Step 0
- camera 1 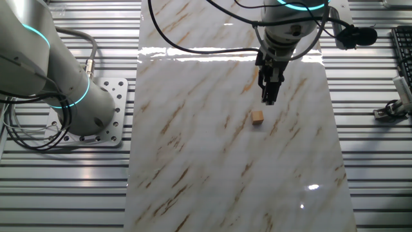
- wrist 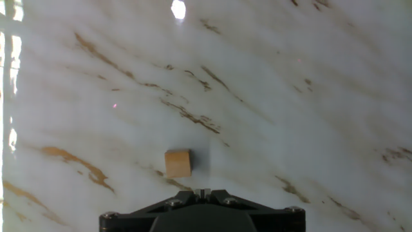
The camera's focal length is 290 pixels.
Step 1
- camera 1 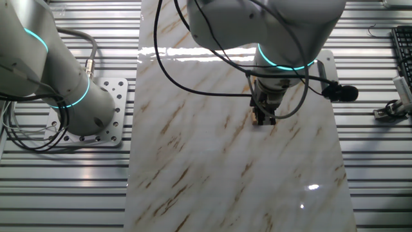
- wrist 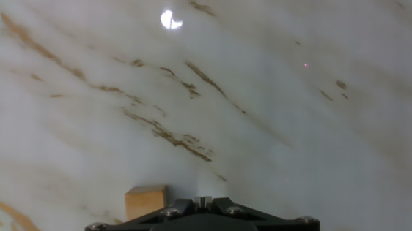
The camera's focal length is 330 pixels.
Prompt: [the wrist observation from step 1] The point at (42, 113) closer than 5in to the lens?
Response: No

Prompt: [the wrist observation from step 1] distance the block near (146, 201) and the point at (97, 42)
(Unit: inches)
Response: Around 6in

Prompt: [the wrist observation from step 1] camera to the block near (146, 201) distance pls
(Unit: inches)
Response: Around 10in

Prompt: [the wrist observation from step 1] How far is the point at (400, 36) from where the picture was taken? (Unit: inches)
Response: Around 12in

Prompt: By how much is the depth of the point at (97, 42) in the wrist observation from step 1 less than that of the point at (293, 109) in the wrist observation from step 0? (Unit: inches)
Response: 3in

